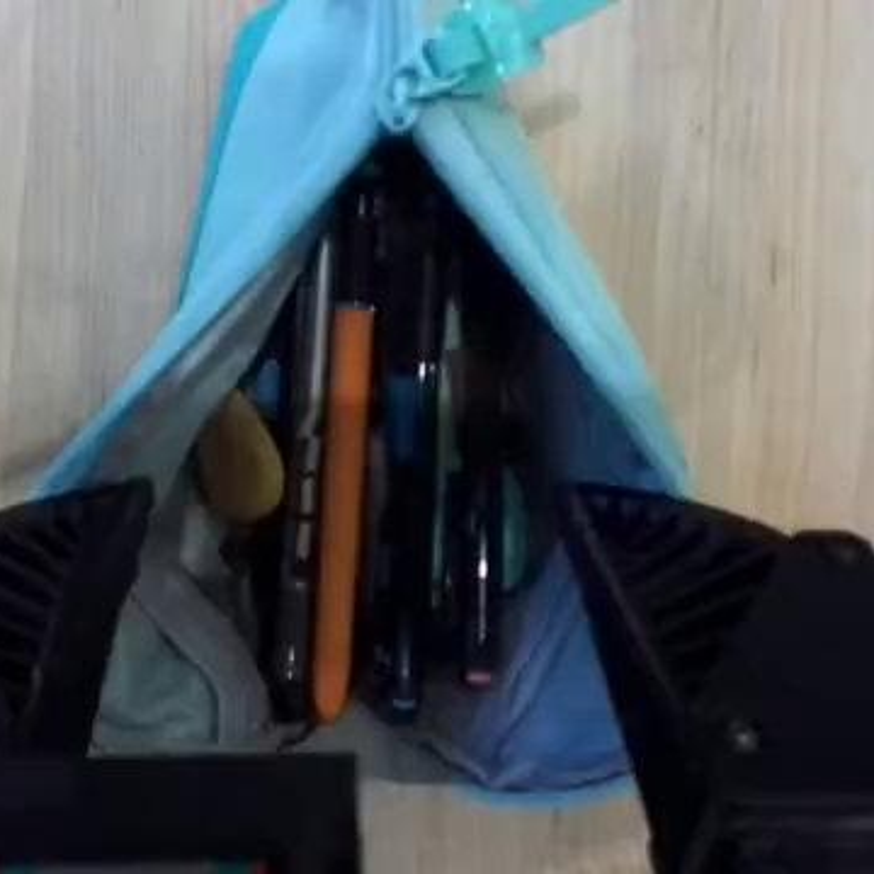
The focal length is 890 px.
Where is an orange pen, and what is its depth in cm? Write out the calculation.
Pixel: (341, 496)
Endpoints: (328, 720), (353, 308)
Apparent size = sqrt((353 - 328)**2 + (720 - 308)**2) = 413 px
Physical size ~ 11.1 cm
Distance = focal length * physical size / apparent size = 890 * 11.1 / 413 = 23.9 cm
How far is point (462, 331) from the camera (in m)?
0.243
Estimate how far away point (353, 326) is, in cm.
23.0
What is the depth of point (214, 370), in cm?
21.5
